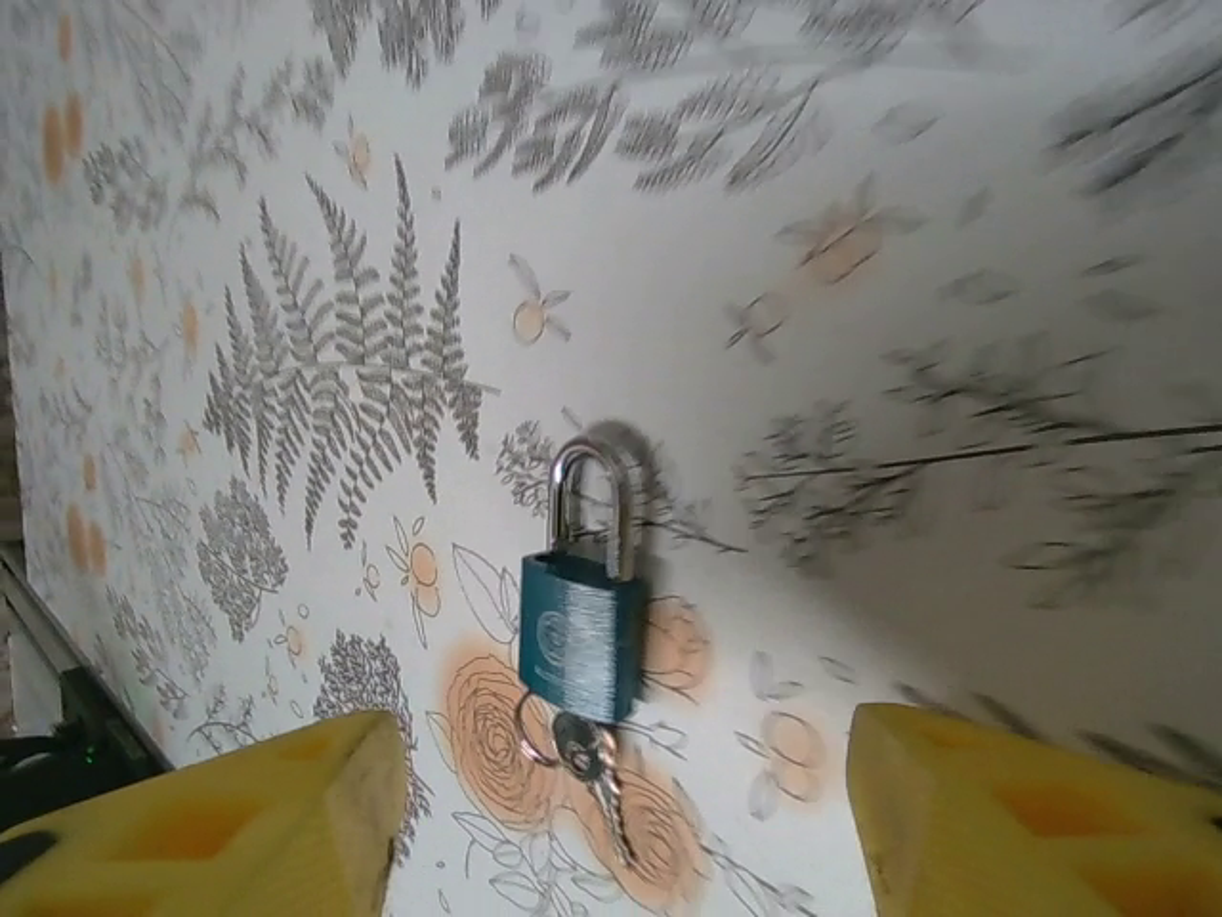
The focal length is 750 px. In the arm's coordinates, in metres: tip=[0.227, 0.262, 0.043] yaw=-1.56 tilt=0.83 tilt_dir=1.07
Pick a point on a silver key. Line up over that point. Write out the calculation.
Silver key: at (589, 751)
Spot straight below the gripper: (761, 675)
Offset right in the image ≈ -0.037 m
Offset up in the image ≈ -0.023 m
Image right, in the arm's axes = (cos(yaw), sin(yaw)) = (cos(-1.56), sin(-1.56)) = (0.011, -1.000)
Image up, in the arm's axes = (-sin(yaw), cos(yaw)) = (1.000, 0.011)
Move = offset right × image right + offset up × image up = -0.037 × (0.011, -1.000) + (-0.023) × (1.000, 0.011) = (-0.023, 0.037) m
New position = tip + move = (0.227, 0.262) + (-0.023, 0.037) = (0.204, 0.299) m
Distance to move = √((-0.023)² + 0.037²) = 0.044 m
Already lined up (within 0.02 m)? 0.044 ≥ 0.02, so no
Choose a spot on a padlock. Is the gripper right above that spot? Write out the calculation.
Padlock: at (577, 633)
Spot straight below the gripper: (761, 675)
Offset right in the image ≈ -0.031 m
Offset up in the image ≈ 0.003 m
Image right, in the arm's axes = (cos(yaw), sin(yaw)) = (cos(-1.56), sin(-1.56)) = (0.011, -1.000)
Image up, in the arm's axes = (-sin(yaw), cos(yaw)) = (1.000, 0.011)
Move = offset right × image right + offset up × image up = -0.031 × (0.011, -1.000) + 0.003 × (1.000, 0.011) = (0.003, 0.031) m
New position = tip + move = (0.227, 0.262) + (0.003, 0.031) = (0.230, 0.293) m
Distance to move = √(0.003² + 0.031²) = 0.031 m
Lined up (within 0.02 m)? 0.031 ≥ 0.02, so no
